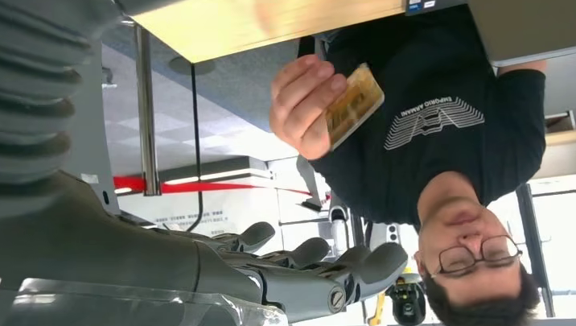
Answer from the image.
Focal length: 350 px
<question>Need to know if point 237,207 is further from the camera than point 475,78.
a: Yes
b: No</question>
<answer>a: Yes</answer>
<question>camera distance: point 285,205 less than point 503,121?
a: Yes
b: No</question>
<answer>b: No</answer>
<question>what depth is point 317,227 at
a: 598.5 cm
b: 348.4 cm</question>
<answer>a: 598.5 cm</answer>
<question>Say the depth of point 387,163.
a: 141.5 cm
b: 41.4 cm
c: 22.4 cm
d: 76.6 cm</question>
<answer>d: 76.6 cm</answer>
<question>depth from camera for point 411,88
a: 75.7 cm
b: 41.3 cm</question>
<answer>a: 75.7 cm</answer>
